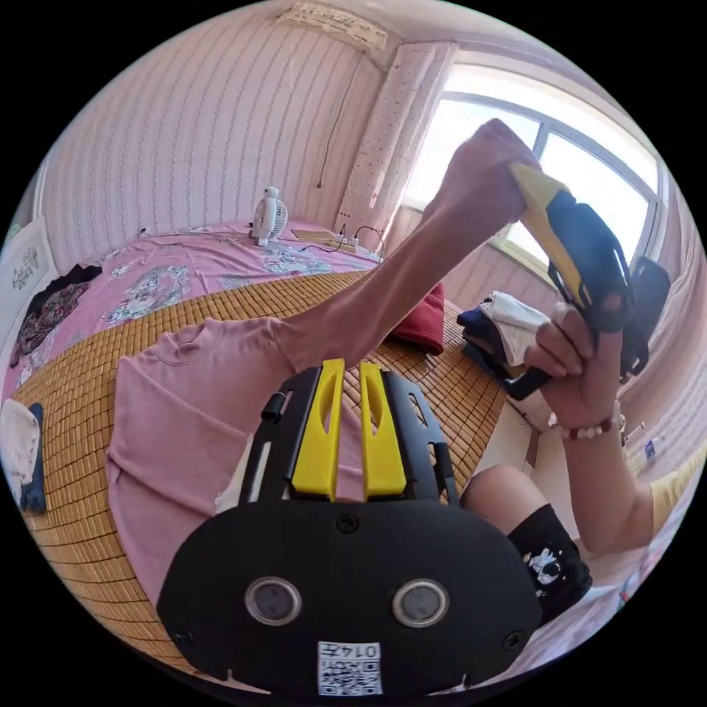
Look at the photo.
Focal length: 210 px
**Question:** How far away from the viewer does the spot at pixel (407, 347) sit, in m? Roughly is fine. Tell me briefly.
**Answer:** Estimated at 0.68 meters.

**Question:** How far away from the viewer does the spot at pixel (465, 418) sit, in m? Roughly is fine. Tell me briefly.
**Answer:** Estimated at 0.52 meters.

**Question:** How far away from the viewer does the spot at pixel (218, 240) sit, in m? Roughly is fine. Tell me briefly.
**Answer:** Estimated at 1.07 meters.

**Question:** How far away from the viewer does the spot at pixel (240, 322) sit, in m? Roughly is fine. Tell me briefly.
**Answer:** Estimated at 0.53 meters.

**Question:** How far away from the viewer does the spot at pixel (308, 286) sit, in m? Roughly is fine. Tell me briefly.
**Answer:** Estimated at 0.84 meters.

